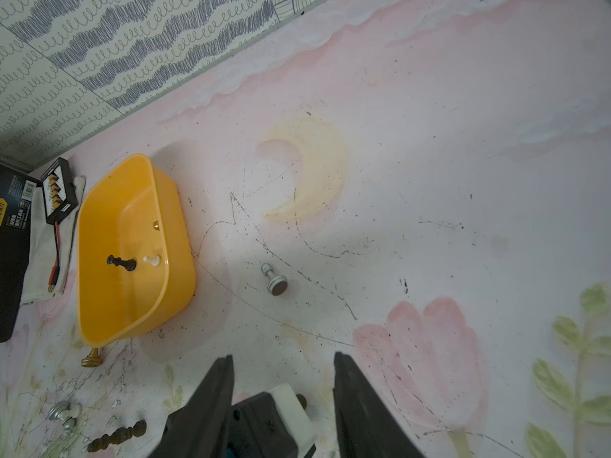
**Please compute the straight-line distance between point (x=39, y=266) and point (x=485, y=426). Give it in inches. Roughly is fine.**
28 in

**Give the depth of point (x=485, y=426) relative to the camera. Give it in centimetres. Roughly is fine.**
22 cm

